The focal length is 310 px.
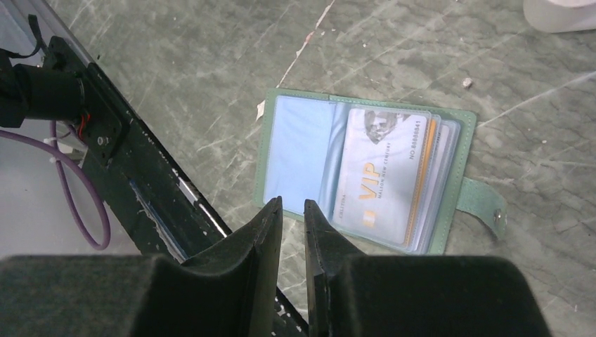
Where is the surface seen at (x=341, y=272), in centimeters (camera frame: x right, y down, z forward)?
(0.4, 1.1, 3.3)

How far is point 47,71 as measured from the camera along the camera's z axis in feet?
1.171

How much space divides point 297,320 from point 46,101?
0.369 m

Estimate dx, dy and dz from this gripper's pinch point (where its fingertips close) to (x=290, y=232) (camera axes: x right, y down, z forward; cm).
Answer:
(-0.5, 3.8, 11.6)

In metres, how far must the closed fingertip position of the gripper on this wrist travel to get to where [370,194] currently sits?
0.083

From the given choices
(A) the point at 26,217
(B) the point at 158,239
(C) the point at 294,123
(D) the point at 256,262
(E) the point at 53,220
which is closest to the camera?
(D) the point at 256,262

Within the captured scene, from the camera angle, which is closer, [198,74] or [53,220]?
[198,74]

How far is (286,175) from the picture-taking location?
0.251m

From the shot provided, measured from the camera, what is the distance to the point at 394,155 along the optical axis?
0.665ft

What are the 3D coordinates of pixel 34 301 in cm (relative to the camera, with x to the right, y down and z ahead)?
(-2.7, 1.3, 3.0)

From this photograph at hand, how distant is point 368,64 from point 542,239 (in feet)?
0.519

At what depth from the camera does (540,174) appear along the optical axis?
179 millimetres

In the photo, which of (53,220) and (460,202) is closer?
(460,202)

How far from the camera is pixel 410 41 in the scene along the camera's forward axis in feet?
0.682

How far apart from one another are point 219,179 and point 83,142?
0.785 ft

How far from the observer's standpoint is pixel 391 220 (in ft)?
0.680

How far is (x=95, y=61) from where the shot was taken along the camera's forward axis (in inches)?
15.36

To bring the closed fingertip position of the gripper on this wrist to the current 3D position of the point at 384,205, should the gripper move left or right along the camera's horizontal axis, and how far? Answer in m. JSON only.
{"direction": "right", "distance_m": 0.061}

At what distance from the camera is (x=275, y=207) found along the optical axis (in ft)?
0.426

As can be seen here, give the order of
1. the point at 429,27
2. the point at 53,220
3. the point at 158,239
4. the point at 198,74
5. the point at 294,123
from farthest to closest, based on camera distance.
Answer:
the point at 53,220
the point at 158,239
the point at 198,74
the point at 294,123
the point at 429,27

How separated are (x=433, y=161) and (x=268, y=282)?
14.1cm

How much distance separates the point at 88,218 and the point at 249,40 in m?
0.344

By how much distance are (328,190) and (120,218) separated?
290mm

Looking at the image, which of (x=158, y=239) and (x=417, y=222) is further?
(x=158, y=239)

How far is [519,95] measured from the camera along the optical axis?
181mm

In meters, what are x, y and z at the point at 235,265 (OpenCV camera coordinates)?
(-0.015, 0.022, 0.068)

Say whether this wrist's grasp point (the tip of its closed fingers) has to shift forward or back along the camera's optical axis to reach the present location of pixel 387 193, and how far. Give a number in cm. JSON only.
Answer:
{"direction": "forward", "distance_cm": 5.8}
